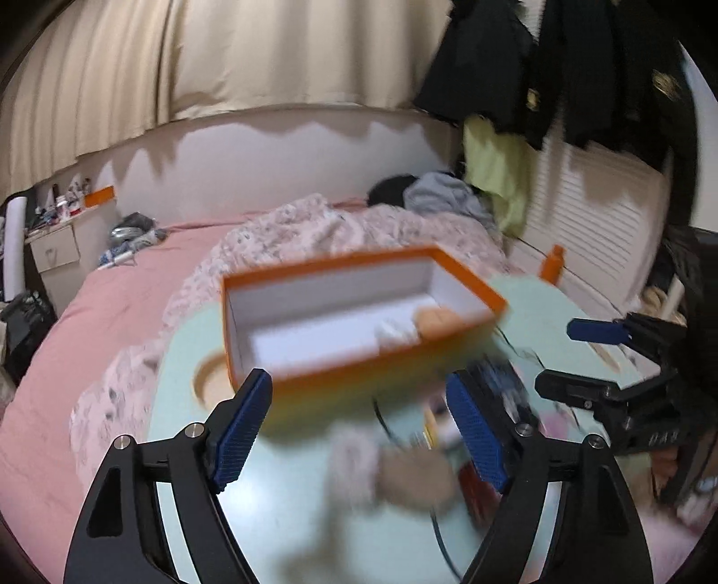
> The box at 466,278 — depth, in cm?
approximately 27.7 centimetres
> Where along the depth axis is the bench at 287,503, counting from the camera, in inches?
approximately 5.7 inches
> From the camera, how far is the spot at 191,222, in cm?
approximately 116.1 centimetres
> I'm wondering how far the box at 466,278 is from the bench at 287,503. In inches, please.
approximately 10.4 inches
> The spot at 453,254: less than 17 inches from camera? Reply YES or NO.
NO
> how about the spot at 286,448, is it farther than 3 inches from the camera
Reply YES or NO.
YES
